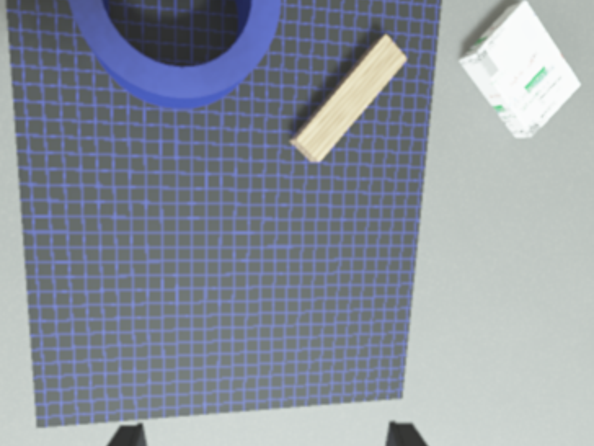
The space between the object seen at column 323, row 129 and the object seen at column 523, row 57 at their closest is 0.049m.
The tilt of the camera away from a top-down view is 17°.
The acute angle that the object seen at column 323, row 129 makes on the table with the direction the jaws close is 48°.
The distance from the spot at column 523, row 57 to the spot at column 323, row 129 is 0.149m.
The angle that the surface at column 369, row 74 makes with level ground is 0°.
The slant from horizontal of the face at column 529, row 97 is 0°.
